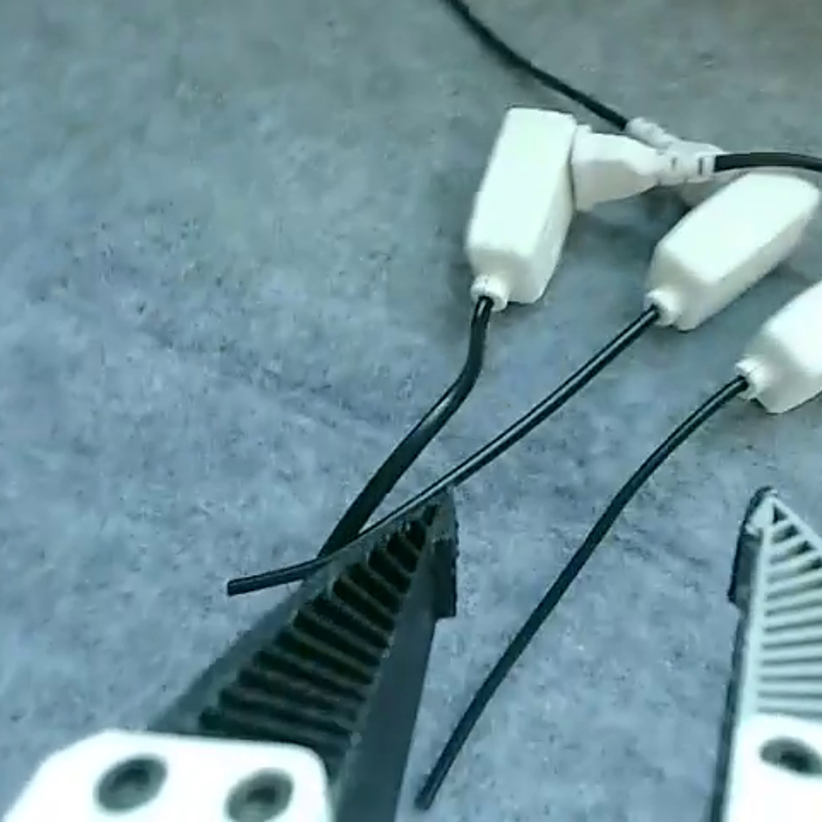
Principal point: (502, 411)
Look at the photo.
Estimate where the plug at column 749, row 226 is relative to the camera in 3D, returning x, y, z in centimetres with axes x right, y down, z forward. (6.7, -5.0, 21.0)
